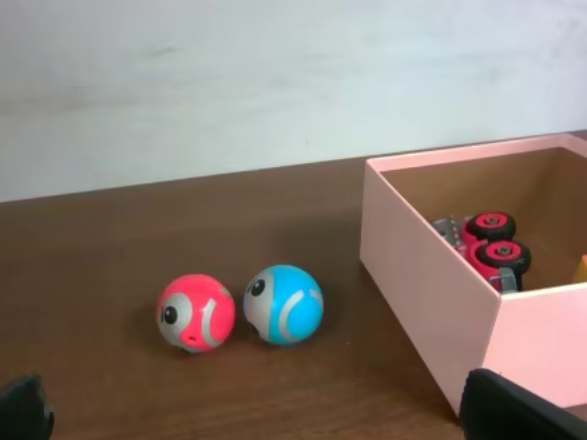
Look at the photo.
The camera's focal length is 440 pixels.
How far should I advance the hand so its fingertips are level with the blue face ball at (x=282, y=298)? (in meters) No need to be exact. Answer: about 0.18 m
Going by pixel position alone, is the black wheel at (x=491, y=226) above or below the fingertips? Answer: above
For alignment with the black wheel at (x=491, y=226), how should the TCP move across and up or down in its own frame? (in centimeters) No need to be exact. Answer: right 18 cm, then down 6 cm
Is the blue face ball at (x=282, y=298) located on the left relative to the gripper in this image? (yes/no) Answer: no
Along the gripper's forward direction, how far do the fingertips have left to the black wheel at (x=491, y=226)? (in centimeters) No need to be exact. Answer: about 23 cm
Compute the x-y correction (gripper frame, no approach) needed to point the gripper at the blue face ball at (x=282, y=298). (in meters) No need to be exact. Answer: right 0.02 m, then down 0.10 m
